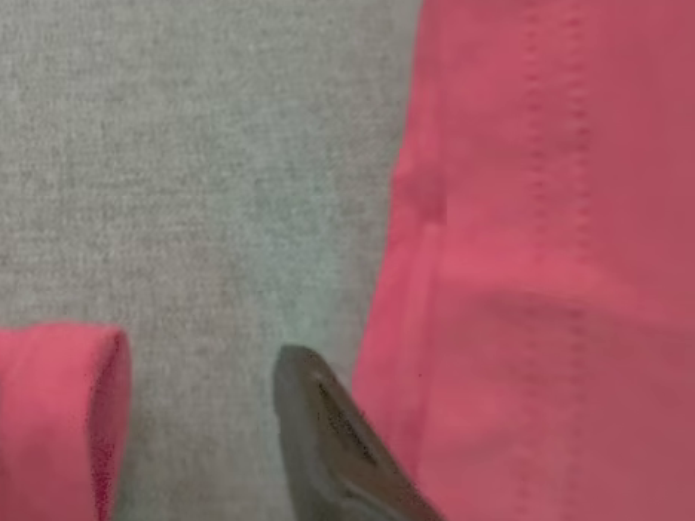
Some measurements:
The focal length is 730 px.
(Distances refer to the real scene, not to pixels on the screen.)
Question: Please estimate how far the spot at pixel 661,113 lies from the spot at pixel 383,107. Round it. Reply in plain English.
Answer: Straight line: 6 cm.

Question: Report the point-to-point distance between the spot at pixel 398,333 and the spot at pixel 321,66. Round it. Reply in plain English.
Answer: Best guess: 6 cm.

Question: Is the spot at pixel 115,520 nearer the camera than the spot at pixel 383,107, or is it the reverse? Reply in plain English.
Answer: The spot at pixel 115,520, it seems.

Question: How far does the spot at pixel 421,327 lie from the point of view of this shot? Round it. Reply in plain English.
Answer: The spot at pixel 421,327 sits about 11 cm away.

